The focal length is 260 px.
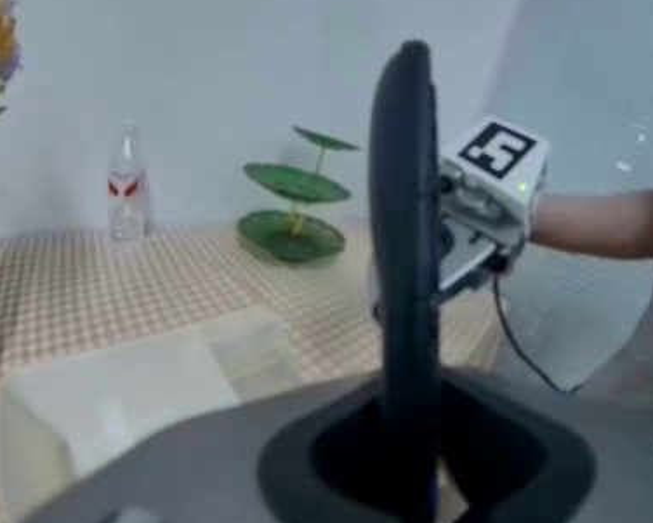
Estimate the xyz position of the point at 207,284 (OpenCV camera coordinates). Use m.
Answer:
(-0.203, 0.039, 0.461)

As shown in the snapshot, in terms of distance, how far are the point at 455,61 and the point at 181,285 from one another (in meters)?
0.878

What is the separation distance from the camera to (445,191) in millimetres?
192

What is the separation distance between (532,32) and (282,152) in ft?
2.649

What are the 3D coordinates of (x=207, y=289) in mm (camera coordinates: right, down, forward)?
(-198, 47, 449)

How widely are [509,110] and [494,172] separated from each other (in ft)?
2.127

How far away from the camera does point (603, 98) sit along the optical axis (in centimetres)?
33.7

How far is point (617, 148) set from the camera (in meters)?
0.342

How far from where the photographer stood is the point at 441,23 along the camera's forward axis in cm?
58.6

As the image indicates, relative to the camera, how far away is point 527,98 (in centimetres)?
49.7

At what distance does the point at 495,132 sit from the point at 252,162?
1.918 ft

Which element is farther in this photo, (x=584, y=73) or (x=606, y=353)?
(x=606, y=353)

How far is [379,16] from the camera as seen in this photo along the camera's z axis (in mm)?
546

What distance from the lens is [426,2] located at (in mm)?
547

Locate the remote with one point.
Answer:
(403,280)

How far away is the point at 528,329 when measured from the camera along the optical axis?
0.602 m

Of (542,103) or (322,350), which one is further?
(542,103)

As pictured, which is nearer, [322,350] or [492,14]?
[322,350]
